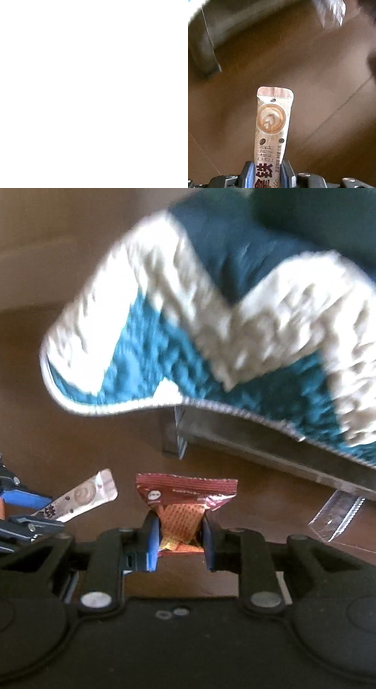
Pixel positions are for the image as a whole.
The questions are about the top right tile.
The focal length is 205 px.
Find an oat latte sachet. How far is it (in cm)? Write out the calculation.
Pixel: (270, 143)
Edges: (253, 154), (283, 156)
Size in pixels = sqrt((283 - 253)^2 + (156 - 154)^2) = 30 px
Physical size: about 2.0 cm
Depth = focal length * physical size / size in pixels = 205 * 2.0 / 30 = 13.7 cm
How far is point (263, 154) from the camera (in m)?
0.138
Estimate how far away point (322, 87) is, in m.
0.375
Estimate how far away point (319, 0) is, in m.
0.430
